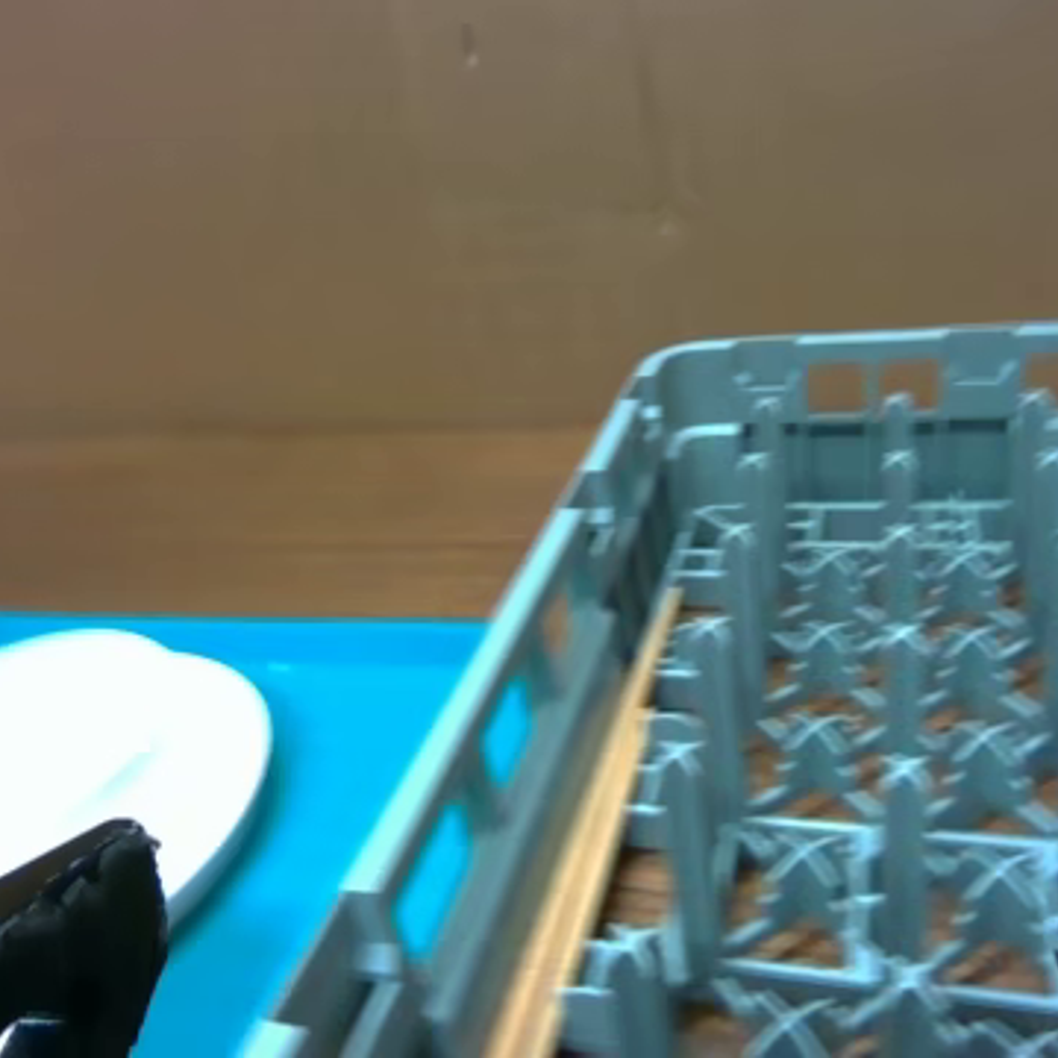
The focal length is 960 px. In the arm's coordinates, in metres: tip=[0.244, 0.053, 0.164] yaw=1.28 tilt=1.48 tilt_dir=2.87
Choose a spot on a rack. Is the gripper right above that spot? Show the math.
Rack: pixel (1006, 677)
Spot straight below the gripper: below the image
Error right in the image ~ 0.124 m
Error up in the image ~ 0.219 m
Image right, in the arm's axes = (cos(yaw), sin(yaw)) = (cos(1.28), sin(1.28)) = (0.287, 0.958)
Image up, in the arm's axes = (-sin(yaw), cos(yaw)) = (-0.958, 0.287)
Move = error right * image right + error up * image up = 0.124 * (0.287, 0.958) + 0.219 * (-0.958, 0.287) = (-0.174, 0.182) m
New position = tip + move = (0.244, 0.053) + (-0.174, 0.182) = (0.070, 0.235) m
Length of the move = sqrt((-0.174)**2 + 0.182**2) = 0.252 m
Lined up (within 0.02 m)? 0.252 >= 0.02, so no
